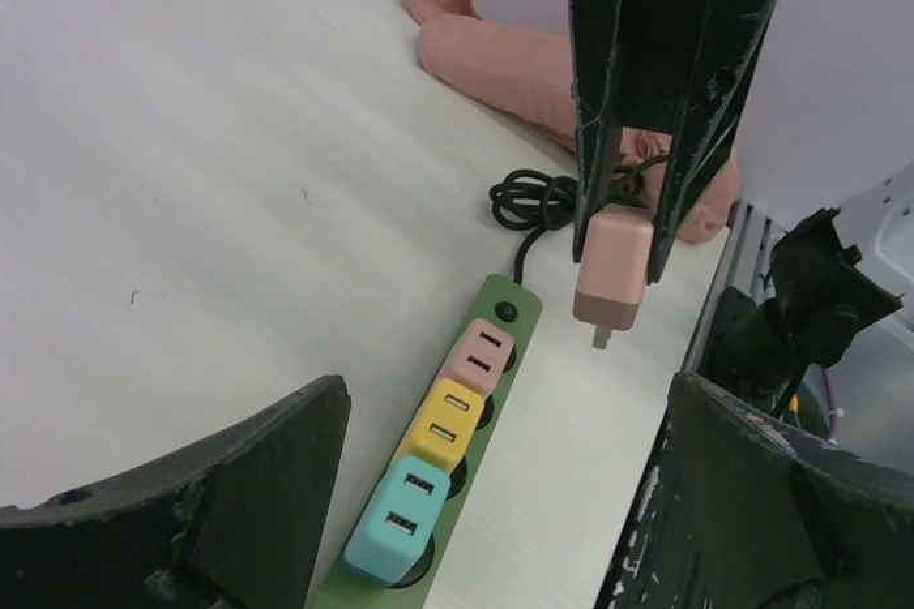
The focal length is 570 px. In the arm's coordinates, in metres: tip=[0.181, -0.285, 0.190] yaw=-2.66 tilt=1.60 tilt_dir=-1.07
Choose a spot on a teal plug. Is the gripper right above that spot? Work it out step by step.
Teal plug: at (393, 531)
Where the gripper would land: (402, 522)
Gap right in the picture ≈ -0.003 m
Gap up in the picture ≈ -0.004 m
Picture right, in the arm's axes = (cos(yaw), sin(yaw)) = (cos(-2.66), sin(-2.66)) = (-0.886, -0.463)
Picture up, in the arm's axes = (-sin(yaw), cos(yaw)) = (0.463, -0.886)
Move = gap right × picture right + gap up × picture up = -0.003 × (-0.886, -0.463) + (-0.004) × (0.463, -0.886) = (0.001, 0.005) m
New position = tip + move = (0.181, -0.285) + (0.001, 0.005) = (0.182, -0.280) m
Length of the move = √(0.001² + 0.005²) = 0.005 m
Lined up (within 0.02 m)? 0.005 < 0.02, so yes
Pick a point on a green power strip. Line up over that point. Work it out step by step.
Green power strip: at (346, 587)
Where the gripper would land: (402, 522)
Gap right in the picture ≈ -0.010 m
Gap up in the picture ≈ -0.013 m
Picture right, in the arm's axes = (cos(yaw), sin(yaw)) = (cos(-2.66), sin(-2.66)) = (-0.886, -0.463)
Picture up, in the arm's axes = (-sin(yaw), cos(yaw)) = (0.463, -0.886)
Move = gap right × picture right + gap up × picture up = -0.010 × (-0.886, -0.463) + (-0.013) × (0.463, -0.886) = (0.003, 0.016) m
New position = tip + move = (0.181, -0.285) + (0.003, 0.016) = (0.184, -0.269) m
Length of the move = √(0.003² + 0.016²) = 0.016 m
Lined up before the move (within 0.02 m)? 0.016 < 0.02, so yes
